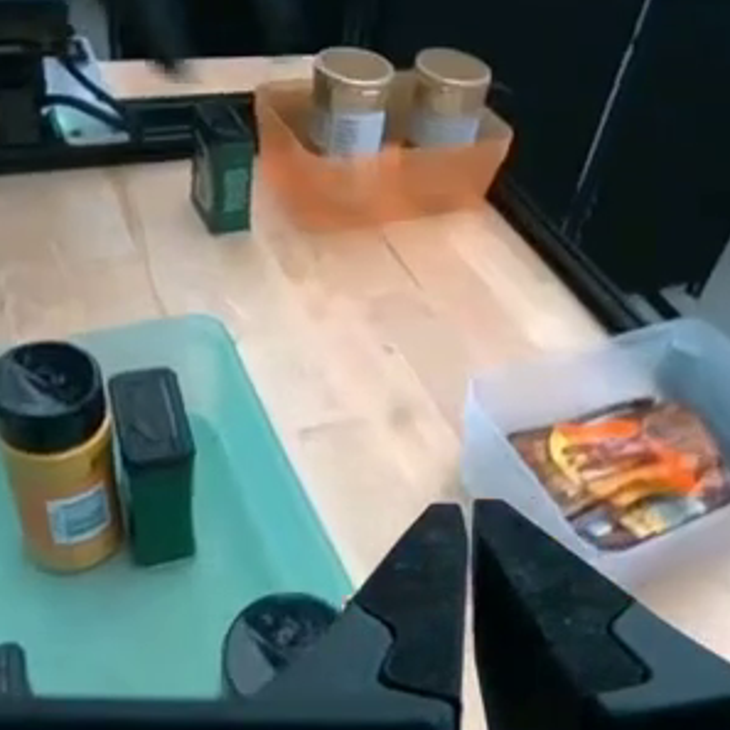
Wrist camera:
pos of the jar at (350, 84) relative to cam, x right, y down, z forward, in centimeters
-2.5, -21.3, 55.1

